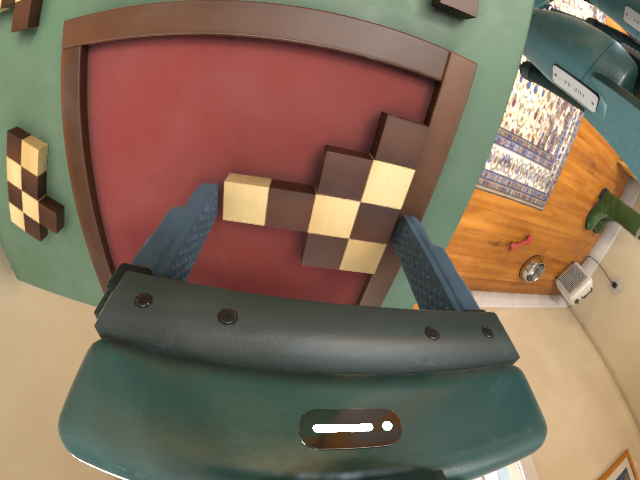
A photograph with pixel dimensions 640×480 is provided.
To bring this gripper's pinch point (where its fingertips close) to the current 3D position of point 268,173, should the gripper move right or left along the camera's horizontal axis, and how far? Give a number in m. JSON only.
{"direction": "left", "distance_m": 0.023}

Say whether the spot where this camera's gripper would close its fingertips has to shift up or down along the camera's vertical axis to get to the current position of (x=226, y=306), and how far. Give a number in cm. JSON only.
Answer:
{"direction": "down", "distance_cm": 2.9}

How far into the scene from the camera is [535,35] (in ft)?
0.718

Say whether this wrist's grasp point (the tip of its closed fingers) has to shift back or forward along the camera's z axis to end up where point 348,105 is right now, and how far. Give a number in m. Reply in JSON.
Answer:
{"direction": "back", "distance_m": 0.024}

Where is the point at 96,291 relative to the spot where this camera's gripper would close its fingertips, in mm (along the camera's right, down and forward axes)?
(-221, 66, 64)

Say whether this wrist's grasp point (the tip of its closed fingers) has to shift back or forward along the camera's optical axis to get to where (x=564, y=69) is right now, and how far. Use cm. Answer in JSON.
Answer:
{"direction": "forward", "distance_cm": 5.3}

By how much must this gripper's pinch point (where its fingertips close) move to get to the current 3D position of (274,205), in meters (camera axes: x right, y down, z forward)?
(-0.019, -0.004, -0.008)

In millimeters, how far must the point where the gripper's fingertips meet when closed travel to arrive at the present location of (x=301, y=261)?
32

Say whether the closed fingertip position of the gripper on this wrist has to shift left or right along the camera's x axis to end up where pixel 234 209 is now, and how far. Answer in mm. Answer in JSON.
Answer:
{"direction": "left", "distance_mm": 40}

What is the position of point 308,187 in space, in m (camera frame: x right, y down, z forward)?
(-0.006, -0.028, 0.147)

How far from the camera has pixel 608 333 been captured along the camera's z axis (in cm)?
105.5

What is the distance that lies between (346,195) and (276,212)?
38 mm

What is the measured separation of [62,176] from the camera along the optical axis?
14.7 cm

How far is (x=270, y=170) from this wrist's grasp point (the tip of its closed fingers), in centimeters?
3.2

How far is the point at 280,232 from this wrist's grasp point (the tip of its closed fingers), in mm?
27

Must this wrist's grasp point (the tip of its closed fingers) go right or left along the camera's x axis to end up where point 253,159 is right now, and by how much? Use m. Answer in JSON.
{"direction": "left", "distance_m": 0.030}

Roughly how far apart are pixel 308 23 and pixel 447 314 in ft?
0.414

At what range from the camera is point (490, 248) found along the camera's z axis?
1.225 metres

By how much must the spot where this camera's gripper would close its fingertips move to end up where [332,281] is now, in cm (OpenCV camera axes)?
(1.4, 4.3, 4.2)

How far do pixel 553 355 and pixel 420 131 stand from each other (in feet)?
5.581
